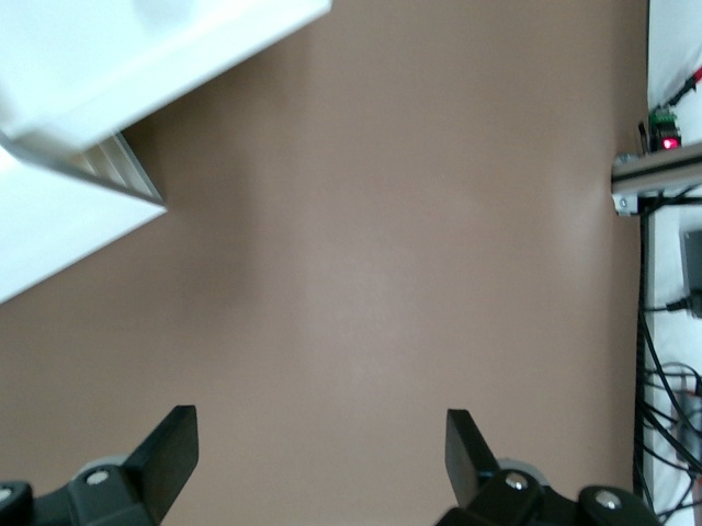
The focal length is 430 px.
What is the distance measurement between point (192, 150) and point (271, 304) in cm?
20.2

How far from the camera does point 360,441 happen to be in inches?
20.73

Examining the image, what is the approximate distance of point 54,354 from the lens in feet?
1.584

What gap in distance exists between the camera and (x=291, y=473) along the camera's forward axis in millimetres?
518

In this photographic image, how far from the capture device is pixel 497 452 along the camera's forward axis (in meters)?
0.548

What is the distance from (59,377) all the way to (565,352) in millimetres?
621

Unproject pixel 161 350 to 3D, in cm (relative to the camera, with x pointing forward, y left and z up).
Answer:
(49.6, 22.5, -10.0)

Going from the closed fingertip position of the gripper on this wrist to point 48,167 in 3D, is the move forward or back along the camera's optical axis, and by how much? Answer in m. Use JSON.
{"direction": "forward", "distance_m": 0.095}

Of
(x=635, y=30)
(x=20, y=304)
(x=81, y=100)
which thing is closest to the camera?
(x=81, y=100)

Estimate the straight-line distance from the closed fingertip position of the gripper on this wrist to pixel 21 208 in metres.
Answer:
0.263

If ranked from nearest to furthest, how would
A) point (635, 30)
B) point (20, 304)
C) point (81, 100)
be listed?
point (81, 100), point (20, 304), point (635, 30)

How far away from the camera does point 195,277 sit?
1.632ft

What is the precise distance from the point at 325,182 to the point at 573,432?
460mm

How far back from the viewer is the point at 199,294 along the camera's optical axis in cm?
49.9

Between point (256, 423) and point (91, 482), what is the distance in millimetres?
435

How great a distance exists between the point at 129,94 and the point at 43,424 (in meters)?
0.421

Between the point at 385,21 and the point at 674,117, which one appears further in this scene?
the point at 674,117

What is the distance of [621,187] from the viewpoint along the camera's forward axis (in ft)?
1.766

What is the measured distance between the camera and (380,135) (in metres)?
0.516

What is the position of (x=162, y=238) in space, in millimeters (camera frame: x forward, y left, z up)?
(491, 222, 31)

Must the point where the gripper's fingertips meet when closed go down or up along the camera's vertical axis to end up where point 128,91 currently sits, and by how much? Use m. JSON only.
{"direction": "up", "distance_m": 0.170}

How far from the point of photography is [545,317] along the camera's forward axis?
54.9cm

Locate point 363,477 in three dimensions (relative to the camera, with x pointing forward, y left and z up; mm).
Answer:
(528, -12, -266)

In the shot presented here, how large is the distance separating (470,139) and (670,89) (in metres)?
0.286

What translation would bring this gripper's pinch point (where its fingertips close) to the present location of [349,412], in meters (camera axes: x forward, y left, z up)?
(0.360, -0.005, -0.123)

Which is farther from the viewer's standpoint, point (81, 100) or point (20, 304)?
point (20, 304)

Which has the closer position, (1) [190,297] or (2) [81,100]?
(2) [81,100]
